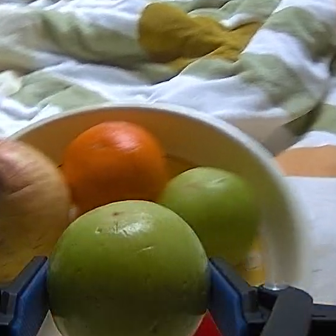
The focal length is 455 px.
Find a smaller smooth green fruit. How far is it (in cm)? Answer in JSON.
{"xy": [214, 205], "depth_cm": 20.8}
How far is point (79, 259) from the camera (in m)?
0.118
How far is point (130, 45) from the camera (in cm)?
63.8
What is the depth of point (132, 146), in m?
0.236
